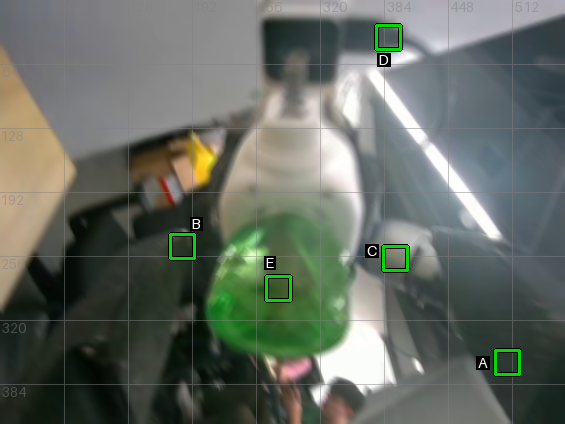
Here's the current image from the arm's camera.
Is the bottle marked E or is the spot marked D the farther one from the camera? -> the spot marked D
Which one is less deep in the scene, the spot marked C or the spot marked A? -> the spot marked A
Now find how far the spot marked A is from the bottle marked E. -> approx. 5.3 centimetres
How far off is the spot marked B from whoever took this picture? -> approx. 9.5 centimetres
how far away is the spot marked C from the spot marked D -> approx. 20.7 centimetres
